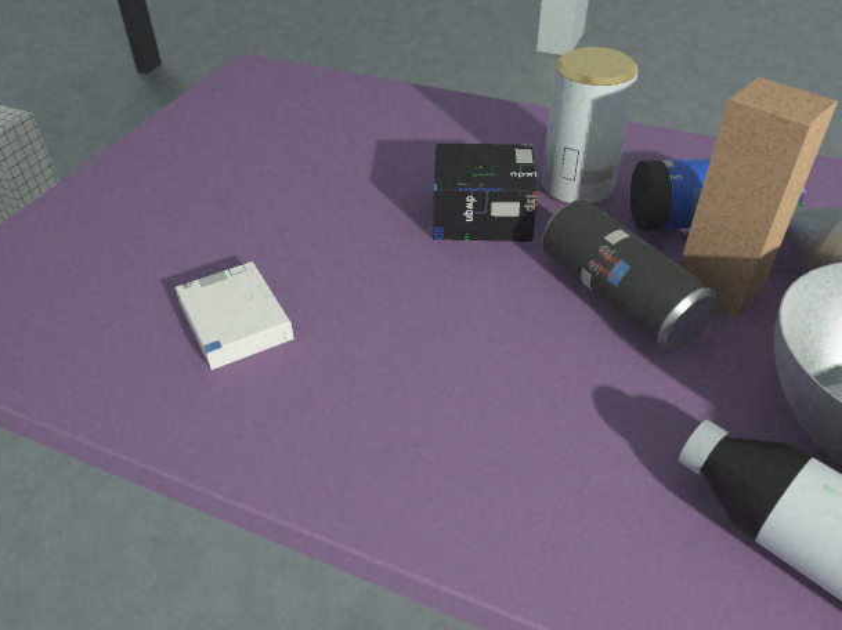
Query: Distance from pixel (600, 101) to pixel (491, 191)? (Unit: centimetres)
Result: 11
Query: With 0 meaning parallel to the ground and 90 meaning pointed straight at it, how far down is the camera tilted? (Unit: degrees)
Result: 43
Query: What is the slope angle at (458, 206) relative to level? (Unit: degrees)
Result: 90
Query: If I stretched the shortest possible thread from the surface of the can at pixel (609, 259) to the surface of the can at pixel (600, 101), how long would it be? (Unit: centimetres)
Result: 5
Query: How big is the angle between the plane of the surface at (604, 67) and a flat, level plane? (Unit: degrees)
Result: 0
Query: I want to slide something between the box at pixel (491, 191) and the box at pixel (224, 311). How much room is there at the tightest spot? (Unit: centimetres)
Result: 15
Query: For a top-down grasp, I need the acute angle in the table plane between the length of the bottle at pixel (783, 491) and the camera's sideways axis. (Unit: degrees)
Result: 46
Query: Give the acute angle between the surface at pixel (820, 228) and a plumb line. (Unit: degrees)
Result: 36
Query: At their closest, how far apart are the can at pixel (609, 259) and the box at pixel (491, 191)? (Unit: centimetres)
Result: 2
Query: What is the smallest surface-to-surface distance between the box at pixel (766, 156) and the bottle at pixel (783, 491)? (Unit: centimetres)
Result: 14
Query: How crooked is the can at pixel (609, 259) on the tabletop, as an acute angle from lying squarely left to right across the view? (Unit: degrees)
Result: 58
